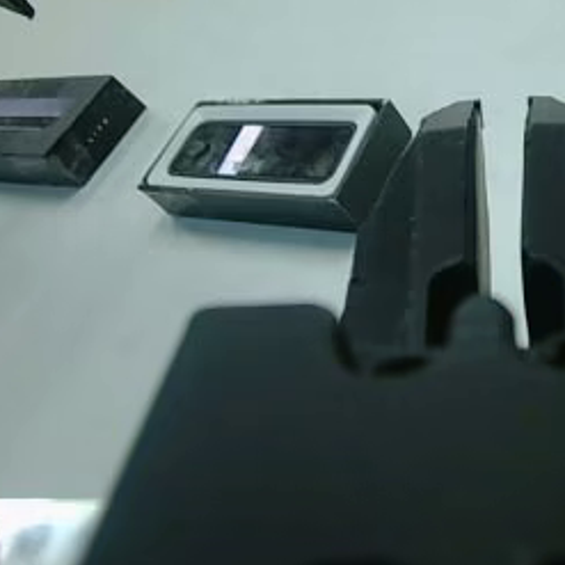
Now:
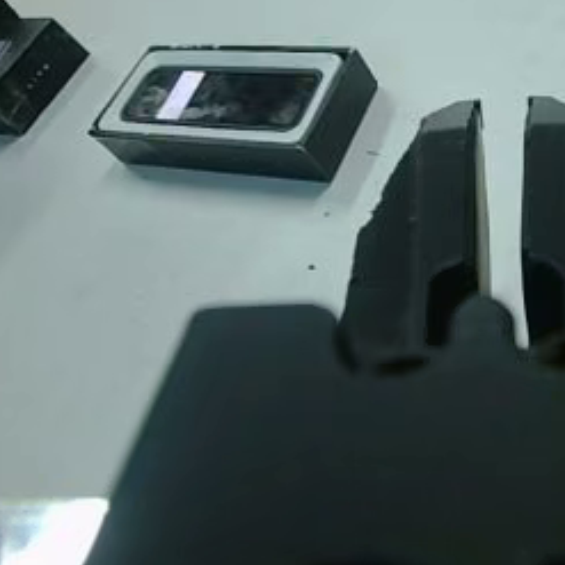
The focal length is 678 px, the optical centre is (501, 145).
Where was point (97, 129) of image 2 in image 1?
[145, 183]
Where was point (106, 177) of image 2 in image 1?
[155, 230]
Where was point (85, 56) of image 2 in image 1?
[142, 110]
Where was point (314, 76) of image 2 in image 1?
[349, 128]
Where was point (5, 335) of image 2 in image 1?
[57, 386]
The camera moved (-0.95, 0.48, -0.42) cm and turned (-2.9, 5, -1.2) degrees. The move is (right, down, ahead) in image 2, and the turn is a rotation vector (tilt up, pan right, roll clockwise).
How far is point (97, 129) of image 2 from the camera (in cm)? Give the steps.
Match in image 1: (145, 183)
Lens distortion: small
Corrected for the turn = (145, 183) rotated by (2.9, -5, 1.2) degrees = (66, 141)
Parallax in x = 66 - 97 = -31 px
Pixels from centre = 66 - 501 = -435 px
Depth = (focal length * move right - pixels from centre * move ahead) / parallax = (678 * (-0.95) - (-435) * (-0.42)) / (-31) = (-644.1 - 182.7) / (-31) = -826.8 / (-31) = 26.7 cm
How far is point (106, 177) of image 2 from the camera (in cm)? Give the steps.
Match in image 1: (155, 230)
Lens distortion: small
Corrected for the turn = (155, 230) rotated by (2.9, -5, 1.2) degrees = (77, 191)
Parallax in x = 77 - 106 = -29 px
Pixels from centre = 77 - 501 = -424 px
Depth = (focal length * move right - pixels from centre * move ahead) / parallax = (678 * (-0.95) - (-424) * (-0.42)) / (-29) = (-644.1 - 178.08) / (-29) = -822.18 / (-29) = 28.4 cm
